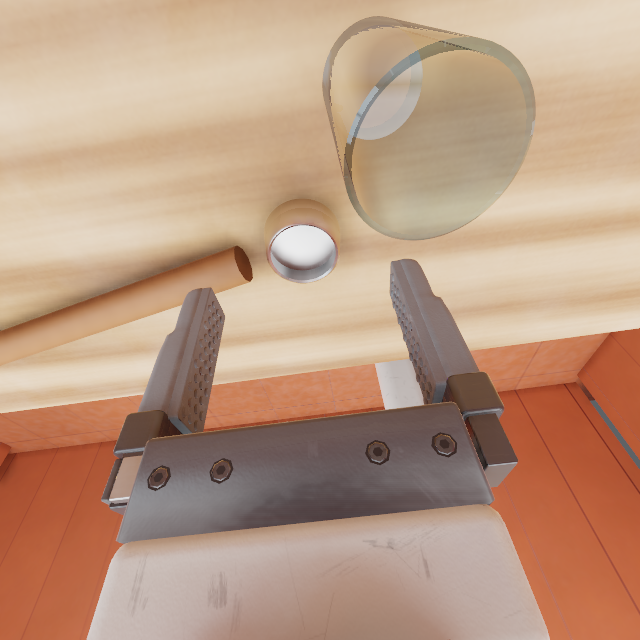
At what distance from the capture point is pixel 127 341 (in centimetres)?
19.9

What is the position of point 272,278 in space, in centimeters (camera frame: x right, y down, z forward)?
(-2.5, -2.2, 17.1)

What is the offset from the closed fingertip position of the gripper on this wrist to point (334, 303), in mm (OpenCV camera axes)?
(15, 3, 58)

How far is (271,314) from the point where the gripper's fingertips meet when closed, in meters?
0.065

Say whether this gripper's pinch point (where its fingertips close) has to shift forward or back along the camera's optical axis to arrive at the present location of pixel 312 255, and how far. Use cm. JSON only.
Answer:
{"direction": "forward", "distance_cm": 2.2}

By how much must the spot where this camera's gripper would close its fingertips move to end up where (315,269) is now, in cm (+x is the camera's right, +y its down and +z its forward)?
(0.5, -1.2, 2.7)

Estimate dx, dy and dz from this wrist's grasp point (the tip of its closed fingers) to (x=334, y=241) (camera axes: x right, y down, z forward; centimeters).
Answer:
(1.3, -2.1, 0.7)

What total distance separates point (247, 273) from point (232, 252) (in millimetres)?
13

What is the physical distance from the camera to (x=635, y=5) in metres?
0.103

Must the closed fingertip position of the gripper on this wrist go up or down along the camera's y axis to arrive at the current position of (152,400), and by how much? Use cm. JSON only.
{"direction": "down", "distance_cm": 3.5}

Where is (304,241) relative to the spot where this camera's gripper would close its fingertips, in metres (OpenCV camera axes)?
(0.000, -0.023, 0.017)

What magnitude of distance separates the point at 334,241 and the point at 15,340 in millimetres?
175

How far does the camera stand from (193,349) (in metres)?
0.103

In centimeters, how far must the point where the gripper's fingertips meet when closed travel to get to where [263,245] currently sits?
4.2

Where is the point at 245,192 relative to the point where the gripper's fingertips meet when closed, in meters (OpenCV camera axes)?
(-0.025, -0.042, 0.008)

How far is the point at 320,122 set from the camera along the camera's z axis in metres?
0.120

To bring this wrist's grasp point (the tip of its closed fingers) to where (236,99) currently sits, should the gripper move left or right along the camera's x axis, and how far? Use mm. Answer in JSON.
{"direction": "left", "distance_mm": 23}

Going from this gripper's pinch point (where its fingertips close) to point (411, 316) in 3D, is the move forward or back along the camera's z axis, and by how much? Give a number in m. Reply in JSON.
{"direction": "back", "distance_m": 0.028}

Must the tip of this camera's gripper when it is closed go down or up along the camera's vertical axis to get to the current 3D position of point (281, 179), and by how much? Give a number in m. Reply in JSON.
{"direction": "up", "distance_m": 0.046}
